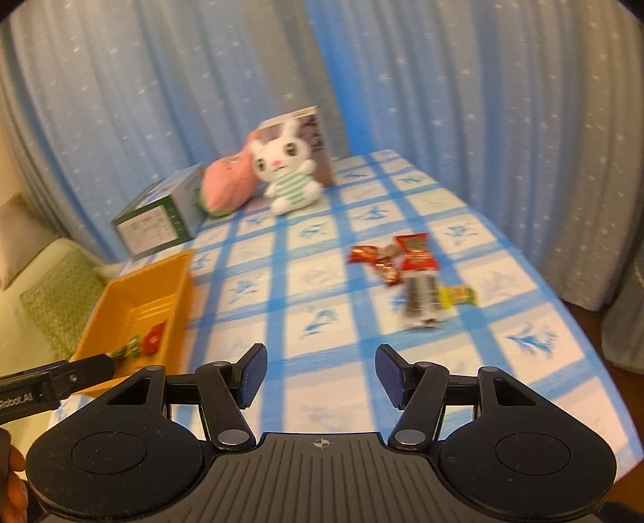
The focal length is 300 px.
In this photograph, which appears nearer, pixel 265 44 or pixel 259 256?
pixel 259 256

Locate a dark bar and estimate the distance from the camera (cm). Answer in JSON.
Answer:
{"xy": [421, 300], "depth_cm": 33.2}

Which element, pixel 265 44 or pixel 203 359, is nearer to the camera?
pixel 203 359

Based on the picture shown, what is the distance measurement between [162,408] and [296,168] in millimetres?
581

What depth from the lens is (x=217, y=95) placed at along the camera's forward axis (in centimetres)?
77.4

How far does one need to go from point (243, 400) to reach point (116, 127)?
1.248 m

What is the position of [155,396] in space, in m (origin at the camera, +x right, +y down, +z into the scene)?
(-0.045, 0.032, 0.068)

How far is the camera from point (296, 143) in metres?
0.573

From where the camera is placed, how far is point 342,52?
67.0 centimetres

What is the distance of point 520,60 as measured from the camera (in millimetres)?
542

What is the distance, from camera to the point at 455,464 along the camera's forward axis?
4.6 cm

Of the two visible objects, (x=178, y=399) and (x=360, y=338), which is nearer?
(x=178, y=399)

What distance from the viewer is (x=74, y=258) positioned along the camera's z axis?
3.470 feet

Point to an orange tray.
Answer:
[177,278]

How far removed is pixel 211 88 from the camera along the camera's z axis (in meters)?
0.754

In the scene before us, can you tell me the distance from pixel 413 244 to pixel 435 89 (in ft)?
1.867

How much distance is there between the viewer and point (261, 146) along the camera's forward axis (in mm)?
610

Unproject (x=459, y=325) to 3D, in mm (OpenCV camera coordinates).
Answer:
(157, 53, 314)

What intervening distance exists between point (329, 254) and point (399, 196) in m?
0.206
